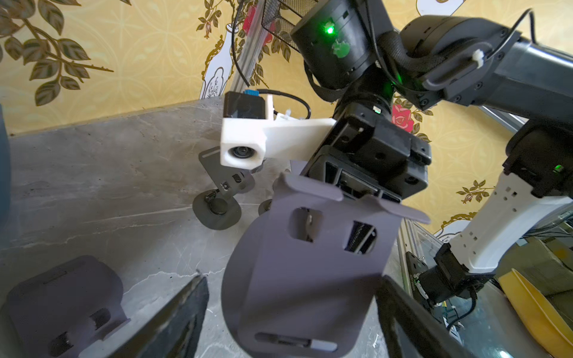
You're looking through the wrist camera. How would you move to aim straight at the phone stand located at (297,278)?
Before approaching the phone stand located at (297,278), the arm must first move 0.4 centimetres right and 1.2 centimetres up.

